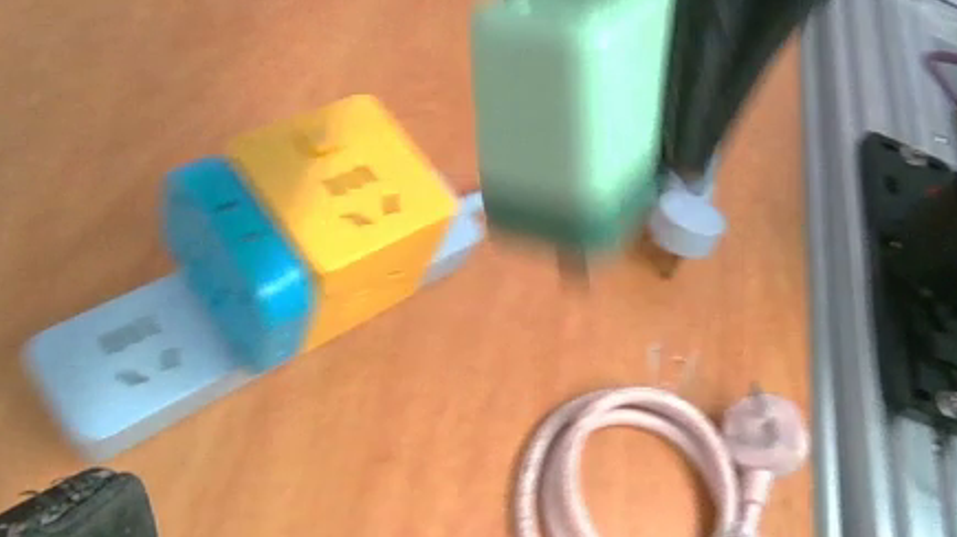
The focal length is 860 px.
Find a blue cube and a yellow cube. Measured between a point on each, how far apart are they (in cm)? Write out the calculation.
Blue cube: at (236, 262), depth ≈ 25.9 cm
Yellow cube: at (346, 214), depth ≈ 28.1 cm
Difference in the image plane ≈ 3.2 cm
Depth difference = 28.1 − 25.9 = 2.2 cm
Straight-line distance = √(difference in the image plane² + depth difference²) = √(3.2² + 2.2²) = 3.9 cm
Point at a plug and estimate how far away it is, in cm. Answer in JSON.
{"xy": [764, 434], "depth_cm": 36.8}
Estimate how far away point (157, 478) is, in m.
0.295
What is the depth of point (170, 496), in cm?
29.3
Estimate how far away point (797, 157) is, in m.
0.531
